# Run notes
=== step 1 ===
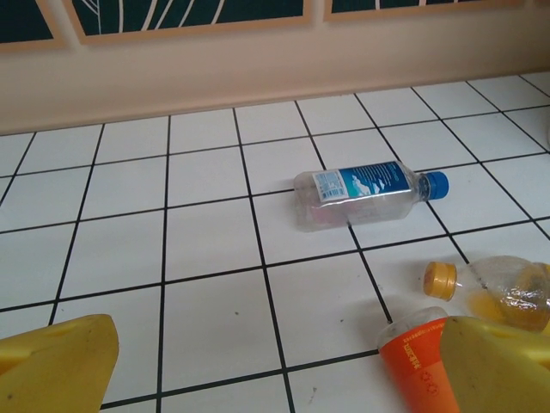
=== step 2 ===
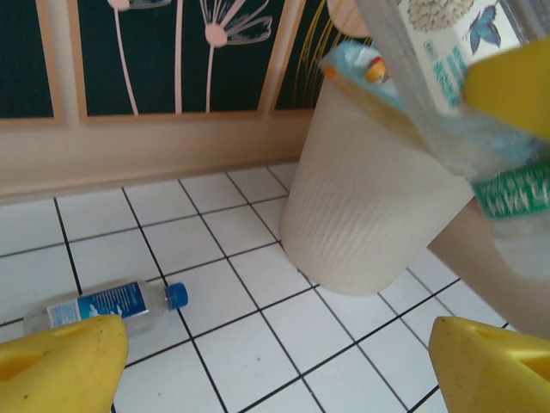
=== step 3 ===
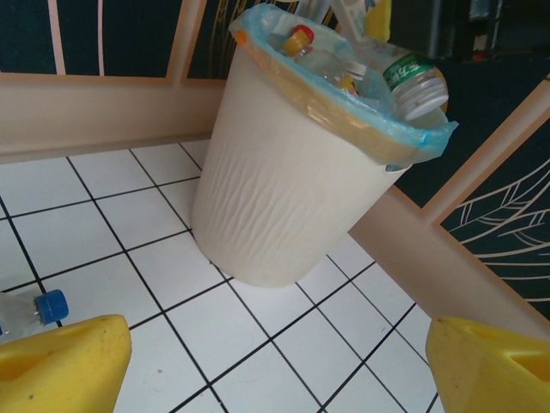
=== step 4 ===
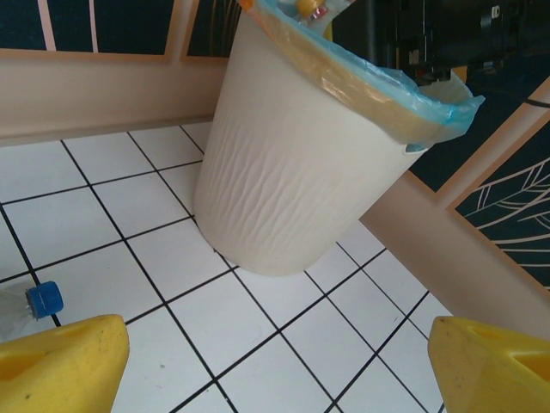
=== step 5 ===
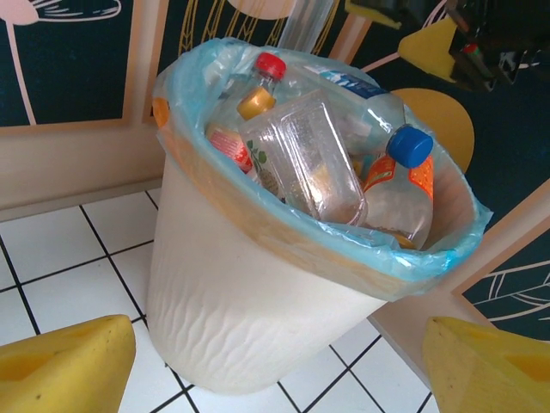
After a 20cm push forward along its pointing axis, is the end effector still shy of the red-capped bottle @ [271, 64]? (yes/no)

Yes

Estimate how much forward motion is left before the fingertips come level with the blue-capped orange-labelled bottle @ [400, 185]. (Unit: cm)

18.1

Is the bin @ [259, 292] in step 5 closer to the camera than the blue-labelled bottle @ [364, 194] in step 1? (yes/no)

Yes

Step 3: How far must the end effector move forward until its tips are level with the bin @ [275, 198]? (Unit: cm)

27.3

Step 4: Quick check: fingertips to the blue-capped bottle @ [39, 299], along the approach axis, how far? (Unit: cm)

16.4

